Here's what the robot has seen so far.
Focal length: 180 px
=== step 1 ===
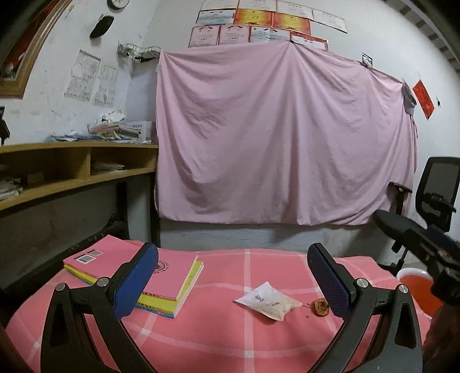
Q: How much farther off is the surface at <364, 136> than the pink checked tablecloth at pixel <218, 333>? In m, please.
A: around 0.70 m
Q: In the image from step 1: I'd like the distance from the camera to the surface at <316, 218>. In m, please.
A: around 0.93 m
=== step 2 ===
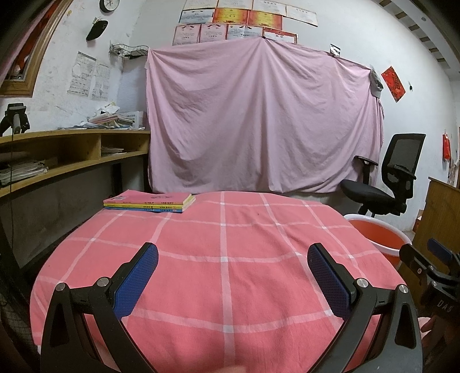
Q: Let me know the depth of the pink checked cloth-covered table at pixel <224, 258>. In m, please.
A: around 0.22 m
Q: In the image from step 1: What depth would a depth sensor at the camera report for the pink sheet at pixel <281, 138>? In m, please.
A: around 0.89 m
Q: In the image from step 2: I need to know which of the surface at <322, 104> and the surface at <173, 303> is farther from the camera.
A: the surface at <322, 104>
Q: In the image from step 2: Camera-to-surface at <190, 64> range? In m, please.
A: around 0.99 m
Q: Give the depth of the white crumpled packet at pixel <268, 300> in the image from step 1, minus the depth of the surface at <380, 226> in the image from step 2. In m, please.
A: -0.28 m
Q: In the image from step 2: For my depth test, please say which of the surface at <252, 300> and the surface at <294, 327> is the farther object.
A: the surface at <252, 300>
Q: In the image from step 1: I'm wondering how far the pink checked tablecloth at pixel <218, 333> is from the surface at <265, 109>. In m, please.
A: around 0.98 m
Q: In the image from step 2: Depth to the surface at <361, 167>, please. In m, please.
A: around 1.14 m
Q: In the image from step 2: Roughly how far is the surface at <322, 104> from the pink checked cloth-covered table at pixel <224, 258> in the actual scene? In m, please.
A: around 1.28 m
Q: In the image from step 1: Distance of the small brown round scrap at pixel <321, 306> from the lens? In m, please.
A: around 0.16 m
